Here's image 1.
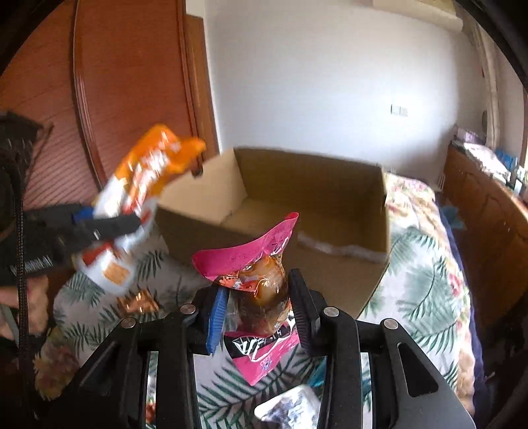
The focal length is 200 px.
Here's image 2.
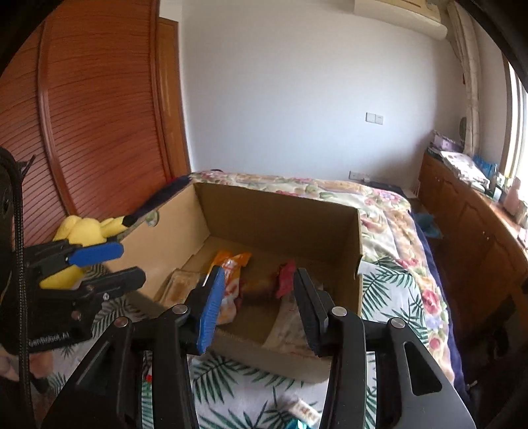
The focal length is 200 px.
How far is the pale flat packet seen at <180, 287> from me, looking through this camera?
12.0 in
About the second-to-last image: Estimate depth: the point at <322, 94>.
61.0 in
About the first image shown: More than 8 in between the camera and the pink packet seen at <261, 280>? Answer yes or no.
no
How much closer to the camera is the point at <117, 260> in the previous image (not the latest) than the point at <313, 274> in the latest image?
8.1 in
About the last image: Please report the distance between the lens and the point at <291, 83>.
59.0 in
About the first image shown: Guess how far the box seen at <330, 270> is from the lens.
6.5 in
